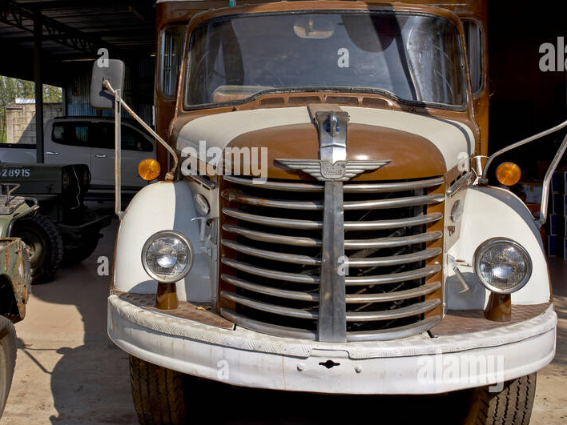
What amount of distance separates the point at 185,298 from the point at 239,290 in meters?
0.37

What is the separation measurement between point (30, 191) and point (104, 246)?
244 centimetres

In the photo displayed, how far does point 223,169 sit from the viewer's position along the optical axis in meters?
3.59

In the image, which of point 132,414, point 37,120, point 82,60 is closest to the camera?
point 132,414

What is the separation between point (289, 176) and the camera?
3.29 meters

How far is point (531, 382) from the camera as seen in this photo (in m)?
3.81

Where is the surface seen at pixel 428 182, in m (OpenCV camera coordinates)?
(0.69, -0.14, 3.42)

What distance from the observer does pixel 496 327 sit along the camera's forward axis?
3400 millimetres

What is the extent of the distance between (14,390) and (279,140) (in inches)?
118

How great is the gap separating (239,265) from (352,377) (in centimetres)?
77

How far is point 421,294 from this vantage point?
3.41 m

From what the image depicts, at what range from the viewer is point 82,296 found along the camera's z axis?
799 centimetres

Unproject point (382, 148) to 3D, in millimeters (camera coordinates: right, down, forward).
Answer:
(462, -303, 3321)

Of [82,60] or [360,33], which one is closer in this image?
[360,33]

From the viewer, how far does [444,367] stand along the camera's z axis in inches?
126

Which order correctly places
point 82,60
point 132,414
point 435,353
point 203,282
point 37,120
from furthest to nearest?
1. point 82,60
2. point 37,120
3. point 132,414
4. point 203,282
5. point 435,353

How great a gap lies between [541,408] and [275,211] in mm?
2602

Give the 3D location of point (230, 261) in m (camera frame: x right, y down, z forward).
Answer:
(-0.27, 0.25, 3.51)

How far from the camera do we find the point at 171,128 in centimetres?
470

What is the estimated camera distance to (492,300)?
11.5ft

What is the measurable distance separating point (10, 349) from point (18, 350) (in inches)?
63.8

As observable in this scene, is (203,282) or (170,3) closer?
(203,282)

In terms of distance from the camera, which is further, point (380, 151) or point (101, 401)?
point (101, 401)
